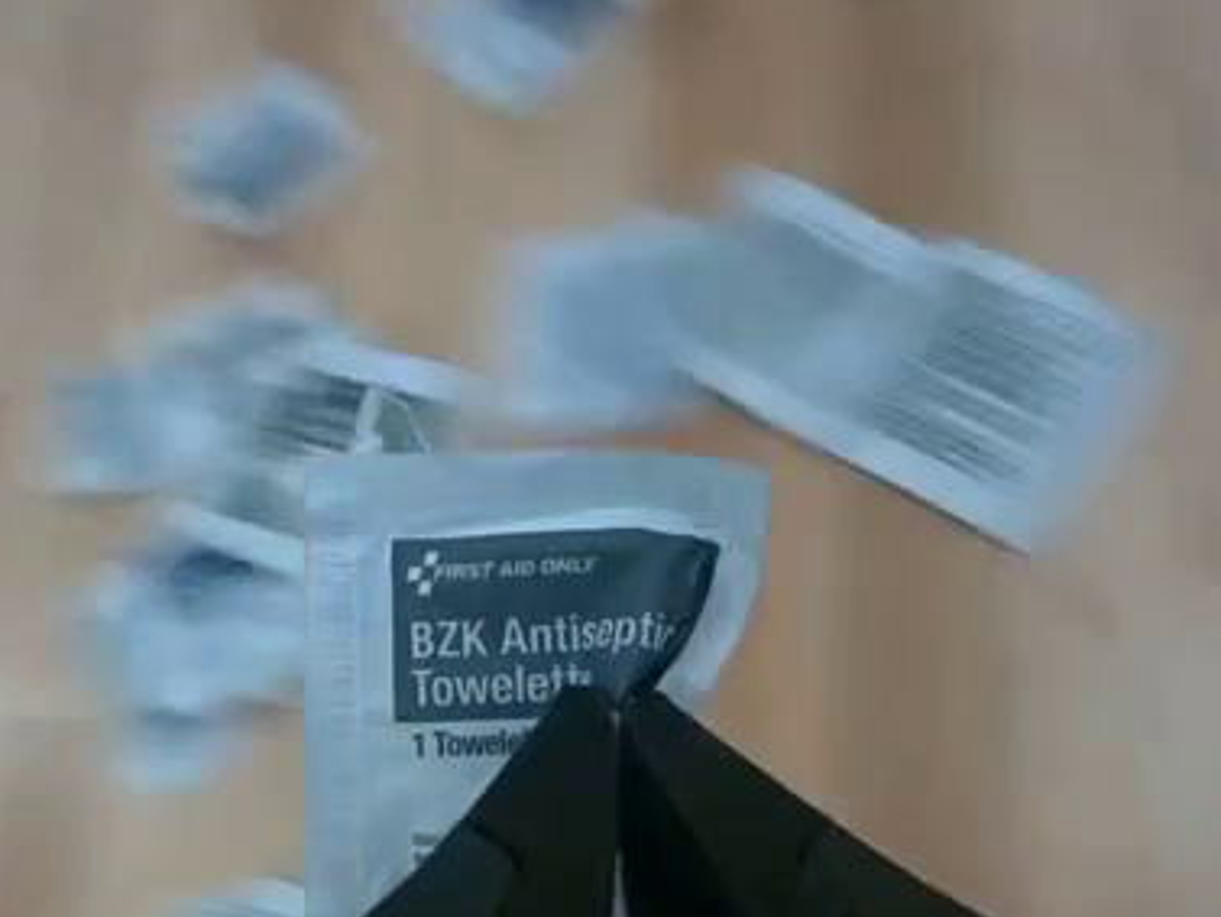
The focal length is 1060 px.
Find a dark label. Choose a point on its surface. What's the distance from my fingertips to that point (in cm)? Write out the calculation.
Where the fingertips would meet: at (615, 731), depth ≈ 10.9 cm
Dark label: at (545, 610), depth ≈ 11.0 cm
Forward = object depth − fingertip depth = 11.0 − 10.9 = 0.1 cm
Right of the fingertips ≈ -0.7 cm
Down from the fingertips ≈ -1.2 cm
Total distance = √(forward² + right² + down²) = √(0.1² + (-0.7)² + (-1.2)²) = 1.4 cm
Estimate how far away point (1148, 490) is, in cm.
20.9
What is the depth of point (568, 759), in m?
0.088
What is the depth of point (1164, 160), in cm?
22.4
